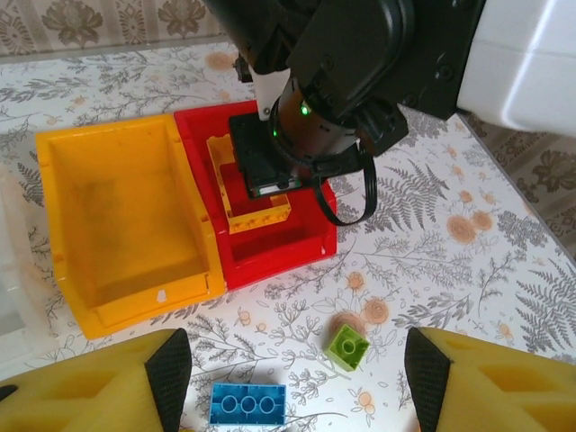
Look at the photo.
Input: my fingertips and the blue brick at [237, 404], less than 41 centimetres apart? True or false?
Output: true
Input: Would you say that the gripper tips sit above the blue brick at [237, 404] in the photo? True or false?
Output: true
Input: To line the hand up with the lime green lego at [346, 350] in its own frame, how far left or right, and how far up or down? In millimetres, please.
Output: 52 millimetres right and 195 millimetres down
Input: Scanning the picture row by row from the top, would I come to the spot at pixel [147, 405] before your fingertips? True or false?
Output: false
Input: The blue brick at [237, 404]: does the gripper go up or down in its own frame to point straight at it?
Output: down
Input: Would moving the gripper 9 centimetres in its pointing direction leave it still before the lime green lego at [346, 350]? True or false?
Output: true
